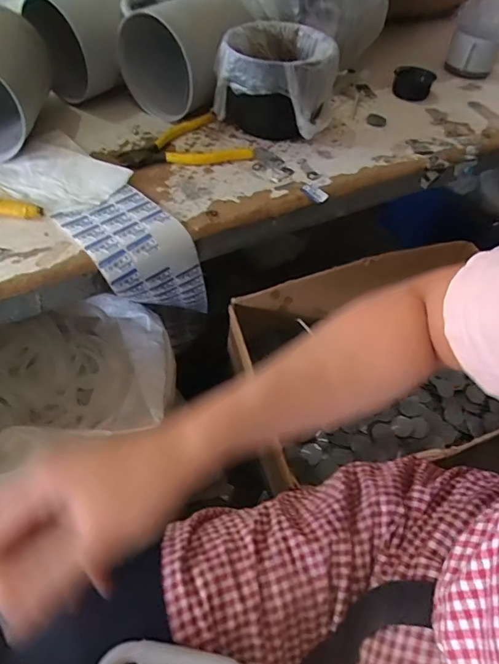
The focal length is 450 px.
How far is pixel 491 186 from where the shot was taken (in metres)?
1.260

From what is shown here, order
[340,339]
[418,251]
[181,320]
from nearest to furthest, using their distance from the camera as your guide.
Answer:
[340,339] < [418,251] < [181,320]

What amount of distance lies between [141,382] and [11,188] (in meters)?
0.289

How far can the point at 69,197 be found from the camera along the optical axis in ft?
1.765

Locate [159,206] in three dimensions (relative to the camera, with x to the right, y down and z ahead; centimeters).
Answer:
(-10.6, -14.8, 53.5)

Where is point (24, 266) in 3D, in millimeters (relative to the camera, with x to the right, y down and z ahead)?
(-230, -68, 466)

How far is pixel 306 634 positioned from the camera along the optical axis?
14.59 inches

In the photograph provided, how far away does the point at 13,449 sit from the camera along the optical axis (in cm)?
54.0

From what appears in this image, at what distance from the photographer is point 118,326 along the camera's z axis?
0.668m

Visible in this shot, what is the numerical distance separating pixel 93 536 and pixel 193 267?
352mm

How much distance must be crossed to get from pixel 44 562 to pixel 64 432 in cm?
31.4

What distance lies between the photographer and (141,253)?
19.50 inches

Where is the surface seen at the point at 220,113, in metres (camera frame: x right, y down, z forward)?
(-0.043, -0.320, 0.664)

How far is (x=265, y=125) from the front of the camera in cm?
66.1

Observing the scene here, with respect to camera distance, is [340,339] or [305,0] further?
[305,0]

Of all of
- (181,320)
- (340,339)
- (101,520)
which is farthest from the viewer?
(181,320)

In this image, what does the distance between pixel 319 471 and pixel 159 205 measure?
414 millimetres

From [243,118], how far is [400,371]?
48.9 cm

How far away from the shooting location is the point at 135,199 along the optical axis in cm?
54.1

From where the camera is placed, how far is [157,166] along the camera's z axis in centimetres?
59.2

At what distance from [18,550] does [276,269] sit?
123.9cm

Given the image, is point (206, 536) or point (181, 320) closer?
point (206, 536)
